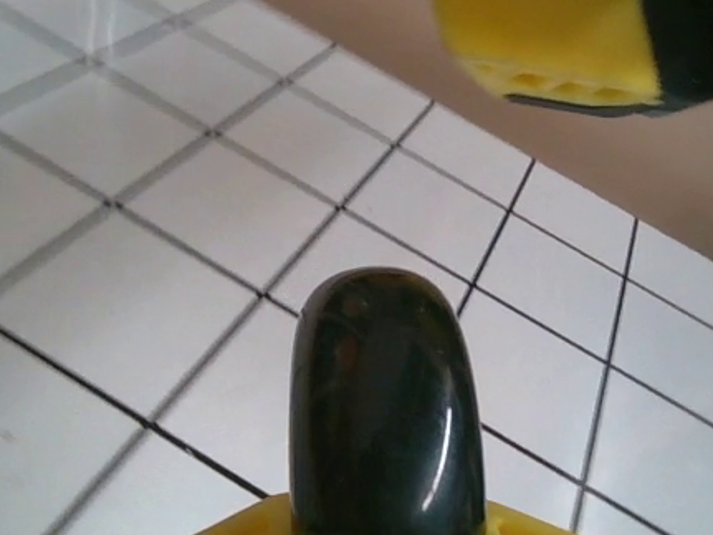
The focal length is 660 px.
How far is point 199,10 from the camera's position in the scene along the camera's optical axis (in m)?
0.550

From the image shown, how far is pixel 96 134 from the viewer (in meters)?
0.407

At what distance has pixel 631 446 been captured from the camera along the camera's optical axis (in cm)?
37.1

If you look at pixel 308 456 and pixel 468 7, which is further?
pixel 468 7

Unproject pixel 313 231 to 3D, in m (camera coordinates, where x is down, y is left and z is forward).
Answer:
(-0.022, 0.027, 0.409)

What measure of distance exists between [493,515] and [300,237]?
1.085 ft

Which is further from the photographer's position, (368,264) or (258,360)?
(368,264)

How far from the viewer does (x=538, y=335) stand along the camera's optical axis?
0.411 meters

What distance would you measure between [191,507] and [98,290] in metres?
0.122

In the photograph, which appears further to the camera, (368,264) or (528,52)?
(368,264)

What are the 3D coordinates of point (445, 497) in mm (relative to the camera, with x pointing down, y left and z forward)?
(22, -8, 60)

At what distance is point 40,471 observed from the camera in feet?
0.849

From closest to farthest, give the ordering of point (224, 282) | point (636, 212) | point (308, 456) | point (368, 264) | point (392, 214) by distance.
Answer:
point (308, 456)
point (224, 282)
point (368, 264)
point (392, 214)
point (636, 212)

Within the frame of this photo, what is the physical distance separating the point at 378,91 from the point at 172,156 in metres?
0.208

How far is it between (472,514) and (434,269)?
1.191ft

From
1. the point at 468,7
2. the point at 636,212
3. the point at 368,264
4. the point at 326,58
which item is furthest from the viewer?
the point at 636,212

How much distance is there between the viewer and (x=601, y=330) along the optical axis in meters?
0.435

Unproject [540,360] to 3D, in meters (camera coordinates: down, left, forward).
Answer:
(0.057, -0.112, 0.396)

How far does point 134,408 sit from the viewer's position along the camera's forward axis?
0.290 meters

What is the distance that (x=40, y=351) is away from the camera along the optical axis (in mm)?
295

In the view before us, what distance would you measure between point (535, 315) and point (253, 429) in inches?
8.20

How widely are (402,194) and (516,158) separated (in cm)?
14.3

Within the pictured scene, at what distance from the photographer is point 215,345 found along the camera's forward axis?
1.076 feet
